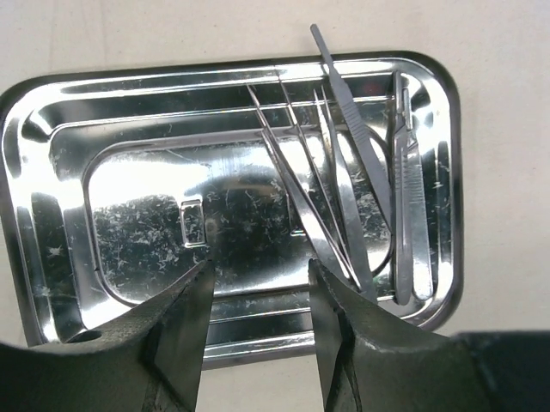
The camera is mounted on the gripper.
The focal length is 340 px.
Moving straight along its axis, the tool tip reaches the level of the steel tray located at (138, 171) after 5 cm.
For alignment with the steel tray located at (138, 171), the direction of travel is left.
